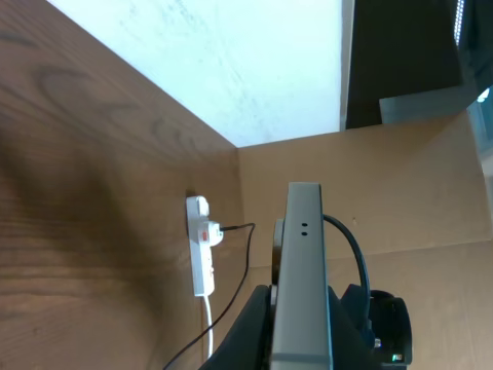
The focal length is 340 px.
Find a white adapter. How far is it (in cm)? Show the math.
Pixel: (205, 234)
Endpoints: (202, 196), (211, 293)
Size in the image = √((211 − 202)² + (293 − 196)²) = 97 px
Physical size ≈ 20.5 cm
Depth = focal length × physical size / size in the image = 340 × 20.5 / 97 = 71.9 cm
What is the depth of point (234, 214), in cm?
103.7
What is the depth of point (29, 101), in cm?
35.0
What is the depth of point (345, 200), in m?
1.074
